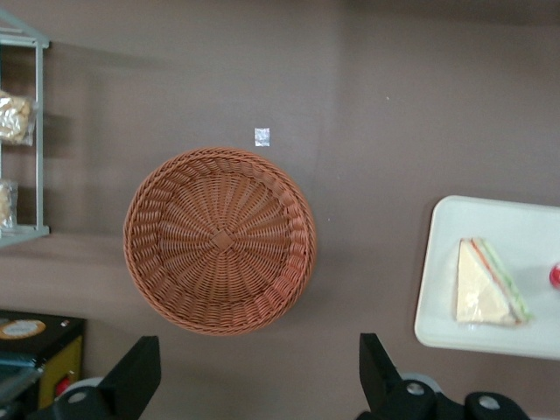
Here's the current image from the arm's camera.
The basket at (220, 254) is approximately 29 centimetres in width.
